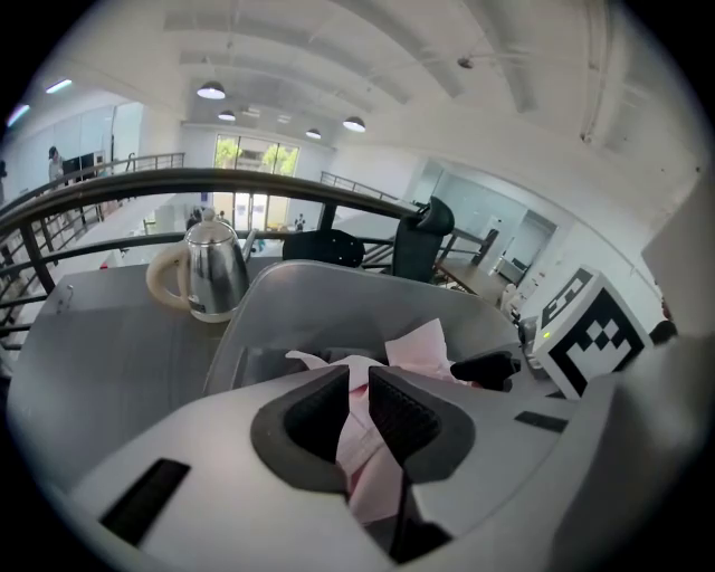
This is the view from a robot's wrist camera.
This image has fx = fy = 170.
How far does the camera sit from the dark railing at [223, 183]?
0.402 m
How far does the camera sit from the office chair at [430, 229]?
0.754 m
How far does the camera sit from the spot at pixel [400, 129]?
3.318 m
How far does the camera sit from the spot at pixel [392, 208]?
0.861 m
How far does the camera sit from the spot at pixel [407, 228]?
0.689 m
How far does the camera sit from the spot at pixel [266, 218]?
6.241 m
